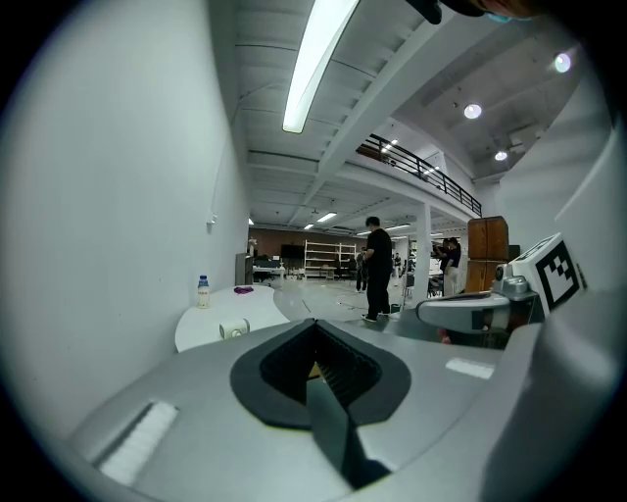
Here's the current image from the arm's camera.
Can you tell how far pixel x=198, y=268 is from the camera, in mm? 665mm
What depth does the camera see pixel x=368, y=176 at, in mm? 2251mm
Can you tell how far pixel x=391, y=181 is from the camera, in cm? 238.0cm
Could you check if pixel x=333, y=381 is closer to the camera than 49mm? no
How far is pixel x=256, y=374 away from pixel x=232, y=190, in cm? 148.7cm
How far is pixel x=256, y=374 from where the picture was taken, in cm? 4.8cm
